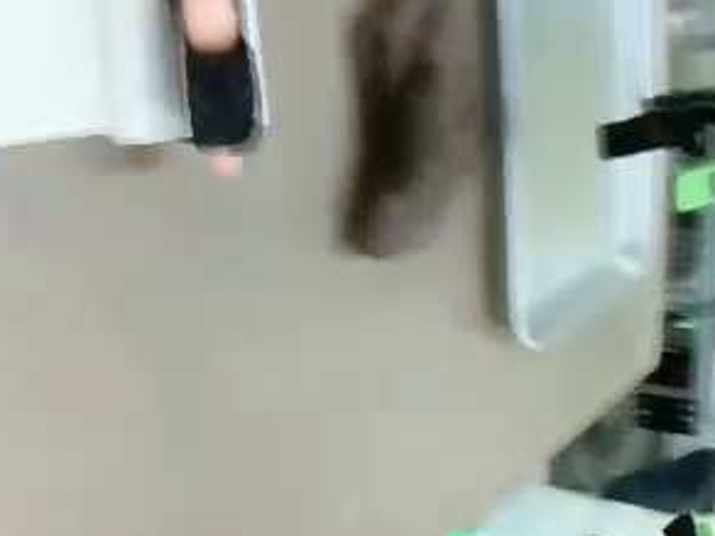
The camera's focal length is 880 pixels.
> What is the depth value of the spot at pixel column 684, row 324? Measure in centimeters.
It's 210.3 cm away.
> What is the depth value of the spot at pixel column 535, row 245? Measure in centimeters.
It's 73.2 cm away.
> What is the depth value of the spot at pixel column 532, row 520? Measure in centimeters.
It's 96.8 cm away.
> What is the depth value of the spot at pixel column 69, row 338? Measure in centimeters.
It's 38.3 cm away.
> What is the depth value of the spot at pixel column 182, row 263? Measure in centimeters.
It's 43.5 cm away.
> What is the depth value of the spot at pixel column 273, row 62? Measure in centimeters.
It's 46.9 cm away.
